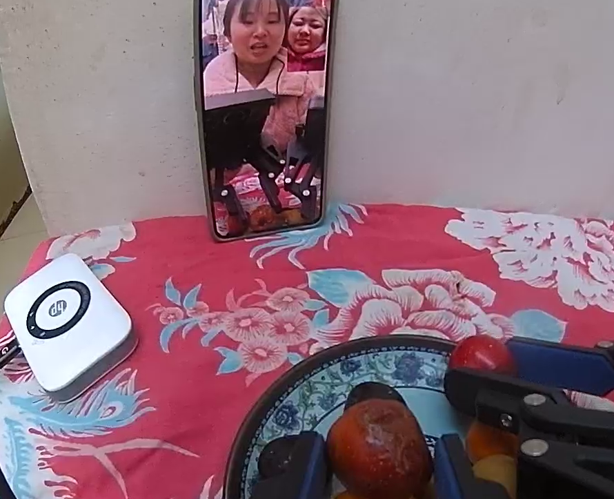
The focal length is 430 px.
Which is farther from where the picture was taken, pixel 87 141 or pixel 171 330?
pixel 87 141

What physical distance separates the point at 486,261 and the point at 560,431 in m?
0.178

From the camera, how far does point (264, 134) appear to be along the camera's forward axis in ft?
0.791

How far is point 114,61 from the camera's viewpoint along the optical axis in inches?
8.64

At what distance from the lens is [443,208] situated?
30.3 cm

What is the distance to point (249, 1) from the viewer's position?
0.196m

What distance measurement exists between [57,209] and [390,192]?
24.3 cm

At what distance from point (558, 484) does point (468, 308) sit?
161mm

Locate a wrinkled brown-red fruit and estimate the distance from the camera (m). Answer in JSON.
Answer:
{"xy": [379, 452], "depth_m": 0.102}

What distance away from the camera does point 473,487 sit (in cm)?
7.9

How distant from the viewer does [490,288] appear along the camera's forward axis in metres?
0.240

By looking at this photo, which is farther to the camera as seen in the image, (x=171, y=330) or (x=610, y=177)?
(x=610, y=177)

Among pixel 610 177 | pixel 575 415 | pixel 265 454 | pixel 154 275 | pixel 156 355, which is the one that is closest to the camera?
pixel 575 415

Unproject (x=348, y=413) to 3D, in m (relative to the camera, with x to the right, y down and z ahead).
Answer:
(0.011, 0.047, 0.115)

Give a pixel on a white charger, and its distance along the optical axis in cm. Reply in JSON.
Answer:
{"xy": [65, 319], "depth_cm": 19.7}

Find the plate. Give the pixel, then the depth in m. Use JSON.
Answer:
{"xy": [283, 408], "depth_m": 0.166}

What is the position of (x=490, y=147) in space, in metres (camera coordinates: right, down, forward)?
(0.127, -0.078, 0.278)

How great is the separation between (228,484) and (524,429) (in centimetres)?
10.5

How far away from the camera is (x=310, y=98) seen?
23.6 centimetres

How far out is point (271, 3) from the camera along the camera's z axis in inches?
7.88
